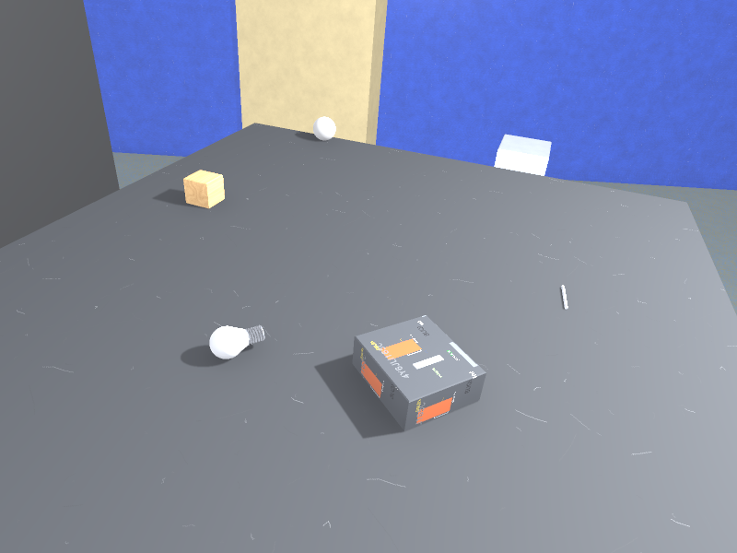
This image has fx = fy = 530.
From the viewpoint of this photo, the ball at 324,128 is 0.899m away.
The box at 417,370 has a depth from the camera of 0.395m.
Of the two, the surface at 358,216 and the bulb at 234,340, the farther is the surface at 358,216.
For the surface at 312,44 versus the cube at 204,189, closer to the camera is the cube at 204,189.
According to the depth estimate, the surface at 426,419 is 0.391m from the camera.
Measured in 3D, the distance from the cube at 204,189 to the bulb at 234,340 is 0.297m.
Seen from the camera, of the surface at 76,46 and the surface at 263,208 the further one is the surface at 76,46.
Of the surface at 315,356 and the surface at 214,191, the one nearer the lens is the surface at 315,356.
